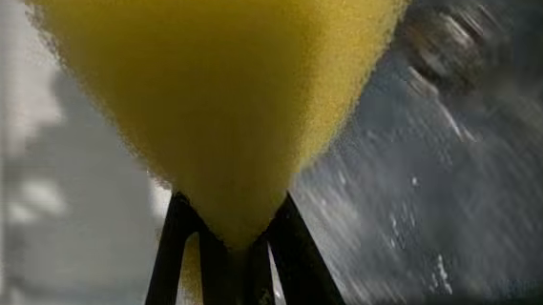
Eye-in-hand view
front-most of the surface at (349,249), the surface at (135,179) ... surface at (135,179)
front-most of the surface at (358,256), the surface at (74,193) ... surface at (74,193)
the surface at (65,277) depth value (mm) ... 369
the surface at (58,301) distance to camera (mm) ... 365
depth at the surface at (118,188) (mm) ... 387
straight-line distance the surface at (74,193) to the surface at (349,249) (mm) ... 292
